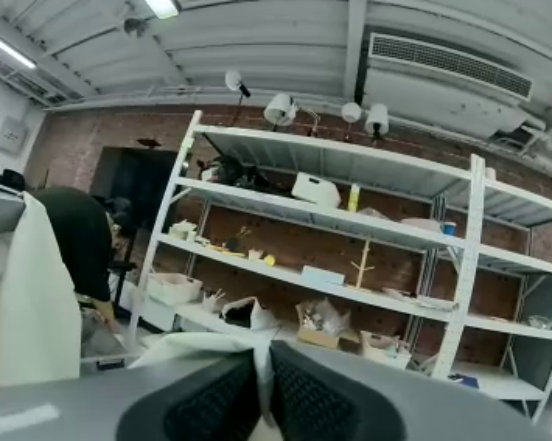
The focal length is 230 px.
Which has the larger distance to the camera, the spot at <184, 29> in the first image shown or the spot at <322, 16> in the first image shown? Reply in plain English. As for the spot at <184, 29> in the first image shown and the spot at <322, 16> in the first image shown, the farther away is the spot at <184, 29> in the first image shown.
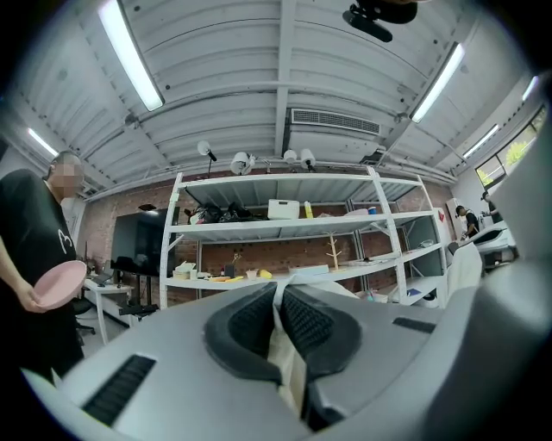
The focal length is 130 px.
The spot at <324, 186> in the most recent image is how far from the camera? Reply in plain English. Judging by eye, the spot at <324, 186> in the most recent image is 1.27 m from the camera.
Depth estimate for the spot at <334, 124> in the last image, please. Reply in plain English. Judging by eye, the spot at <334, 124> in the last image is 1.25 m from the camera.
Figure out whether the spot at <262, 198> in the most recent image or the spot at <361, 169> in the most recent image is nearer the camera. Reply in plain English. The nearer to the camera, of the spot at <361, 169> in the most recent image and the spot at <262, 198> in the most recent image, is the spot at <262, 198> in the most recent image.
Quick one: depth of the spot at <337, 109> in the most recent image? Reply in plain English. In camera coordinates, the spot at <337, 109> in the most recent image has a depth of 1.30 m.
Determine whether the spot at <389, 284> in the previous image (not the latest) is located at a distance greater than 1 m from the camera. yes
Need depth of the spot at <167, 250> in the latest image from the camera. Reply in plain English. The camera is separated from the spot at <167, 250> in the latest image by 0.84 m.
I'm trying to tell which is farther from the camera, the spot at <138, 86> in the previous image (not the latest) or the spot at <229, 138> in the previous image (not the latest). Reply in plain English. Comparing the spot at <229, 138> in the previous image (not the latest) and the spot at <138, 86> in the previous image (not the latest), the more distant object is the spot at <138, 86> in the previous image (not the latest).
